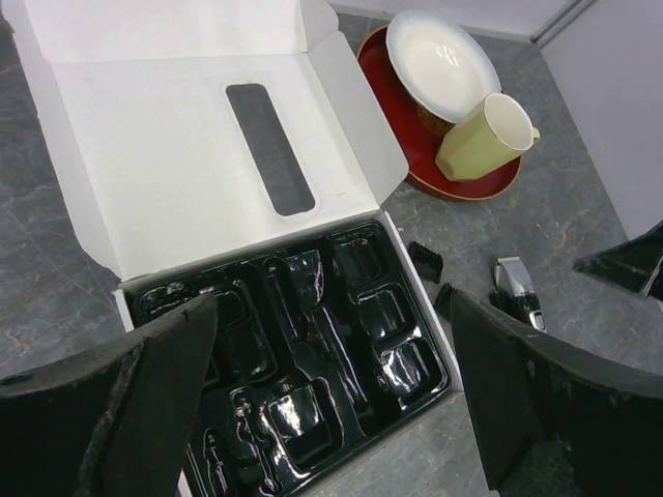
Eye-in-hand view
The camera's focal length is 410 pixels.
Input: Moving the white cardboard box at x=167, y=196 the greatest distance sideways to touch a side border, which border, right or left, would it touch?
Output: right
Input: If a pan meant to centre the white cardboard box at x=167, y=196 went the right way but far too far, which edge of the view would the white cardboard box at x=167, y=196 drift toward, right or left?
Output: right
